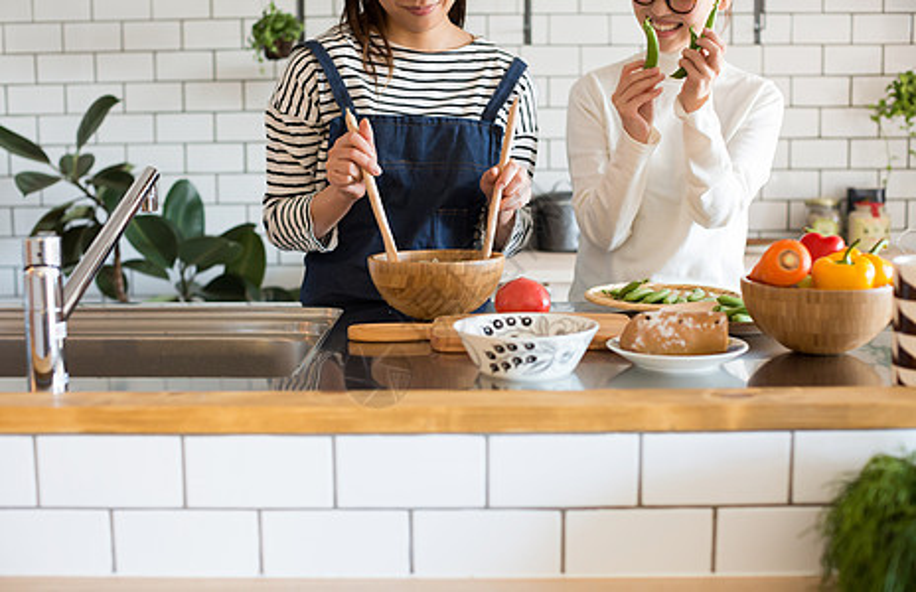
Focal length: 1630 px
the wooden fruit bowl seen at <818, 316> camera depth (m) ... 2.4
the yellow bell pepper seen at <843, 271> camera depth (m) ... 2.3
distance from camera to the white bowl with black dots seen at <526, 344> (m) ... 2.2
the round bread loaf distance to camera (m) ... 2.3
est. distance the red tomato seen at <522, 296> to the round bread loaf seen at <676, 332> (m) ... 0.4
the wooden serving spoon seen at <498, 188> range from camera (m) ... 2.7
